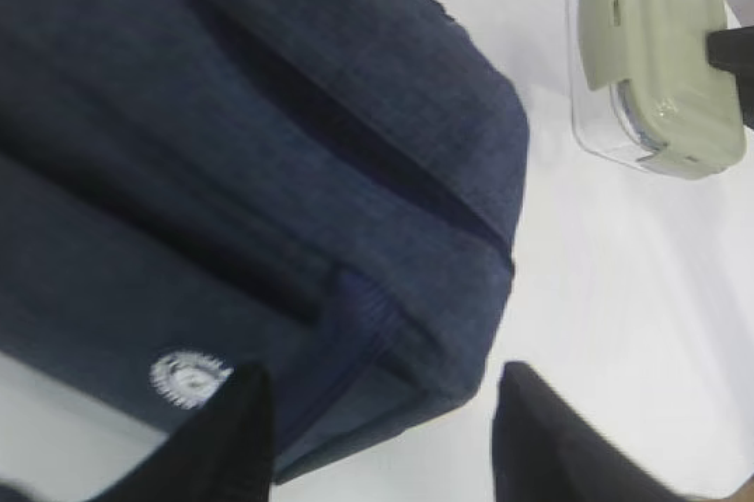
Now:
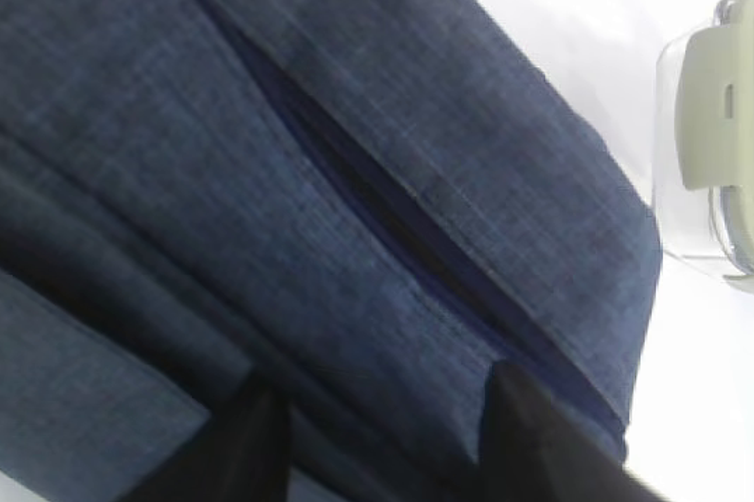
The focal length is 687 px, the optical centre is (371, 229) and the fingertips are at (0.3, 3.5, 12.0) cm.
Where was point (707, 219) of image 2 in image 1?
[612, 113]
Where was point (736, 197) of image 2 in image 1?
[630, 88]
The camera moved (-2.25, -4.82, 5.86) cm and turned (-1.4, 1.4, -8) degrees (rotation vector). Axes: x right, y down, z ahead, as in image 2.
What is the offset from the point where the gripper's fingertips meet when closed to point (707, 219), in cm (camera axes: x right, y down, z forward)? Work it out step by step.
In image 1: (612, 113)
Lens distortion: small
Without the rotation = (612, 113) rotated by (1.4, -1.4, 8) degrees = (609, 130)
Disparity in x = 609 - 707 = -98 px
Pixels from centre = 609 - 371 = 238 px
Depth = (focal length × move right - pixels from centre × move ahead) / disparity = (687 × (-2.25) - 238 × 5.86) / (-98) = (-1545.75 - 1394.68) / (-98) = -2940.43 / (-98) = 30.0 cm
Right of the camera ≈ 14.5 cm
Down from the camera ≈ -0.4 cm
Offset = (right, down, depth) - fingertips = (14.5, -0.4, 30.0) - (0.3, 3.5, 12.0) = (14.2, -3.9, 18.0) cm
Between the fingers? no
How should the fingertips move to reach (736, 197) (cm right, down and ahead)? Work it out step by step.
In image 1: (630, 88)
Lens distortion: small
Without the rotation = (630, 88) rotated by (1.4, -1.4, 8) degrees = (630, 108)
Disparity in x = 630 - 736 = -106 px
Pixels from centre = 630 - 371 = 259 px
Depth = (focal length × move right - pixels from centre × move ahead) / disparity = (687 × (-2.25) - 259 × 5.86) / (-106) = (-1545.75 - 1517.74) / (-106) = -3063.49 / (-106) = 28.9 cm
Right of the camera ≈ 15.1 cm
Down from the camera ≈ -1.4 cm
Offset = (right, down, depth) - fingertips = (15.1, -1.4, 28.9) - (0.3, 3.5, 12.0) = (14.8, -4.9, 16.9) cm
Between the fingers? no
